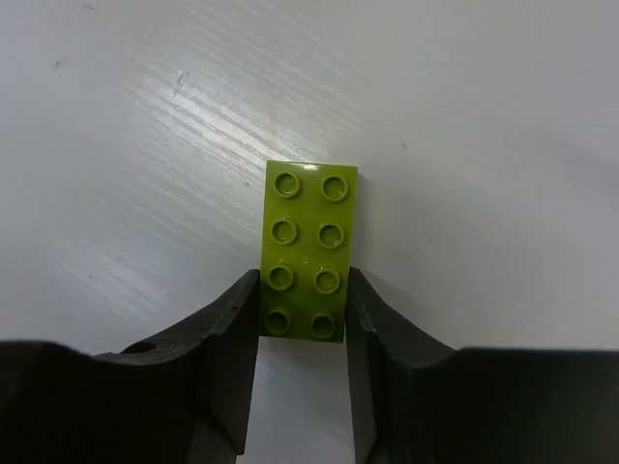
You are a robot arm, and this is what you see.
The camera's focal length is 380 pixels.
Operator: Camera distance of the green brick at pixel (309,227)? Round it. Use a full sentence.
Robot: Looking through the camera, the green brick at pixel (309,227) is about 13 centimetres away.
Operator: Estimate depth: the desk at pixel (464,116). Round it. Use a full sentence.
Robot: Along the camera's viewing axis, the desk at pixel (464,116) is 15 centimetres out.
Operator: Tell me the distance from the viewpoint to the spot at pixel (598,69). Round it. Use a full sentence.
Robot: As far as I can tell, the spot at pixel (598,69) is 15 centimetres from the camera.
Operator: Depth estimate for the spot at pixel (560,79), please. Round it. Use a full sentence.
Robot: Looking through the camera, the spot at pixel (560,79) is about 15 centimetres away.
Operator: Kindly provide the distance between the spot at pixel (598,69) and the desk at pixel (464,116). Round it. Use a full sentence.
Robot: The distance of the spot at pixel (598,69) from the desk at pixel (464,116) is about 5 centimetres.
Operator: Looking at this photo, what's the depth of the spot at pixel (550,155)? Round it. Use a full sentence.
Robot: Looking through the camera, the spot at pixel (550,155) is about 15 centimetres away.
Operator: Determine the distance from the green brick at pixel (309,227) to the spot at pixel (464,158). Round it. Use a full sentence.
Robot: The estimated distance from the spot at pixel (464,158) to the green brick at pixel (309,227) is 7 centimetres.
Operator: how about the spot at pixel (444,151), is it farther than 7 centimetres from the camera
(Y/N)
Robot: Y
